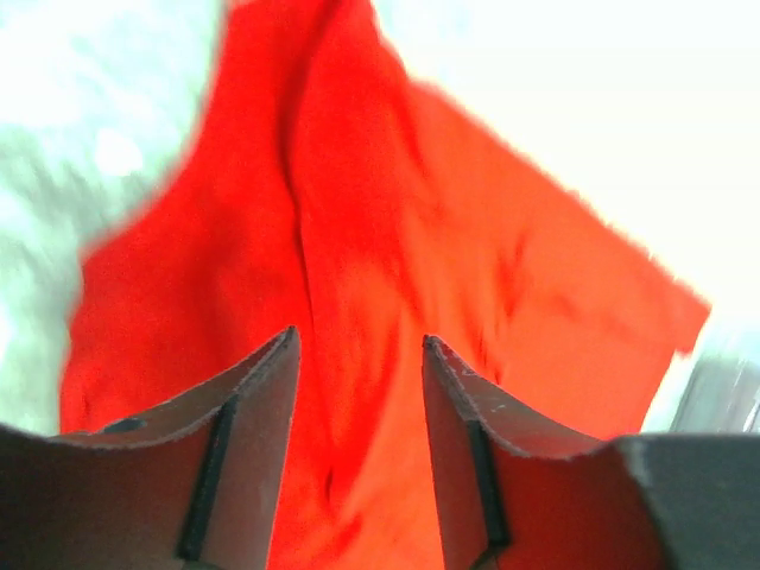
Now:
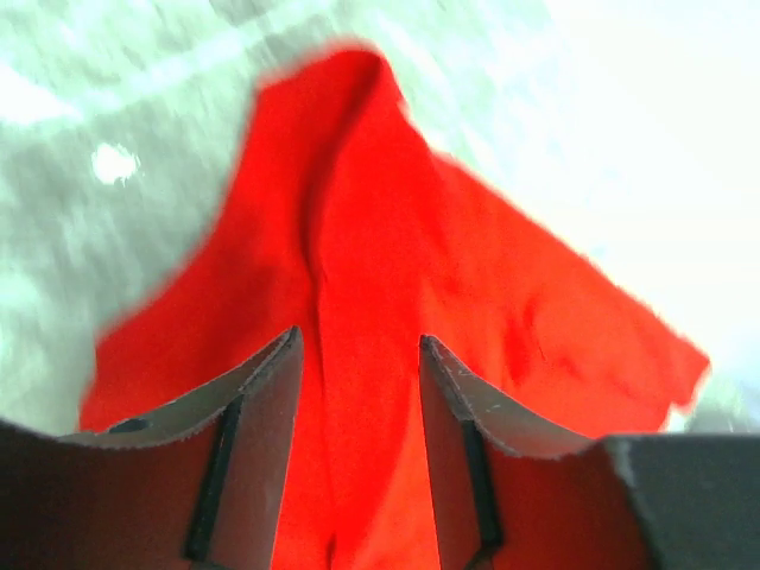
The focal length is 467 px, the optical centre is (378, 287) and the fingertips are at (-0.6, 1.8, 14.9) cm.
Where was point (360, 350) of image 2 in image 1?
[347, 279]
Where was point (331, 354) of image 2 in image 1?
[318, 281]
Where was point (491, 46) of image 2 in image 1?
out of view
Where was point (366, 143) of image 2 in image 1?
[342, 64]
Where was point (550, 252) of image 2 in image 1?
[538, 188]
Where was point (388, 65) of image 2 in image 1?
out of view
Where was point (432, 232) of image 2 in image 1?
[415, 162]
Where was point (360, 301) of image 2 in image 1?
[344, 227]
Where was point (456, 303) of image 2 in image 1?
[443, 234]
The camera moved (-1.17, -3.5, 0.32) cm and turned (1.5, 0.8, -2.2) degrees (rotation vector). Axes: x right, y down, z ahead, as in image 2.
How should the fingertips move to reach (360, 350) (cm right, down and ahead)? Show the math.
Match in image 1: (347, 279)
Lens distortion: small
With the camera's turn undone = (347, 279) rotated by (-1.5, -0.8, 2.2) degrees = (341, 290)
Disparity in y = 290 - 350 = -60 px
Pixels from centre = 290 - 287 = 3 px
Depth = (focal length * move down - pixels from centre * move ahead) / disparity = (467 * (-3.5) - 3 * 0.32) / (-60) = (-1634.5 - 0.96) / (-60) = -1635.46 / (-60) = 27.3 cm
Right of the camera = (x - centre x) * depth / focal length = (360 - 378) * 27.3 / 467 = -1.1 cm
Down from the camera = (y - centre y) * depth / focal length = (350 - 287) * 27.3 / 467 = 3.7 cm
Offset = (right, down, depth) - fingertips = (-1.1, 3.7, 27.3) - (-0.6, 1.8, 14.9) = (-0.5, 1.9, 12.4) cm
If I closed now, would that point be between the fingertips? no
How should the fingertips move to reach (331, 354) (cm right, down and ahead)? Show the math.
Match in image 1: (318, 281)
Lens distortion: small
With the camera's turn undone = (318, 281) rotated by (-1.5, -0.8, 2.2) degrees = (311, 291)
Disparity in y = 291 - 354 = -63 px
Pixels from centre = 291 - 287 = 4 px
Depth = (focal length * move down - pixels from centre * move ahead) / disparity = (467 * (-3.5) - 4 * 0.32) / (-63) = (-1634.5 - 1.28) / (-63) = -1635.78 / (-63) = 26.0 cm
Right of the camera = (x - centre x) * depth / focal length = (331 - 378) * 26.0 / 467 = -2.6 cm
Down from the camera = (y - centre y) * depth / focal length = (354 - 287) * 26.0 / 467 = 3.7 cm
Offset = (right, down, depth) - fingertips = (-2.6, 3.7, 26.0) - (-0.6, 1.8, 14.9) = (-2.0, 1.9, 11.1) cm
If I closed now, would that point be between the fingertips? no
